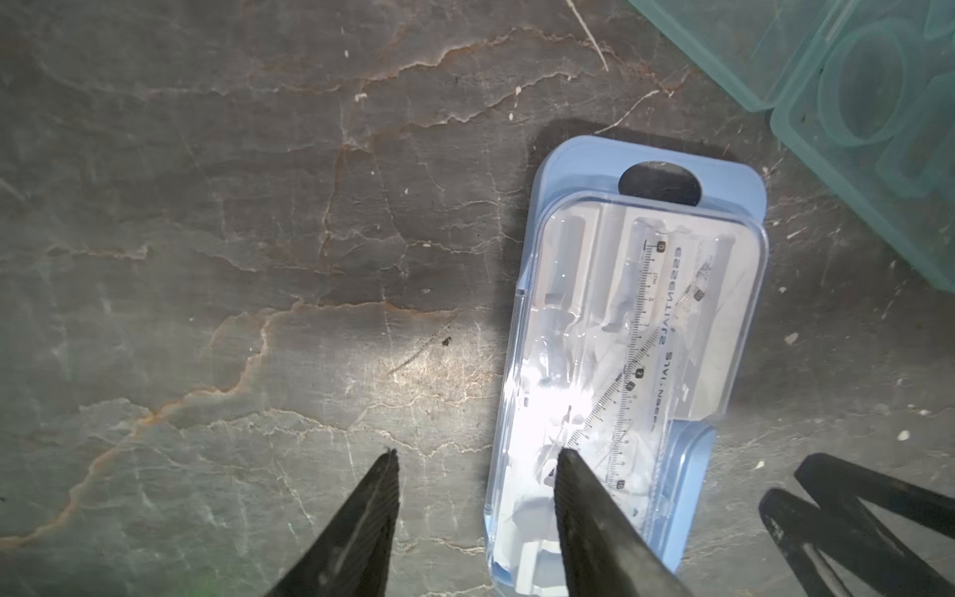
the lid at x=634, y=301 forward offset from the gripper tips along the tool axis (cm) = 6
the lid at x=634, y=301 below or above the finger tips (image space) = above
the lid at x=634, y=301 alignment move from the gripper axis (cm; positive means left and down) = [-7, -2]
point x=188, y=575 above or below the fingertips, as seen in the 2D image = below
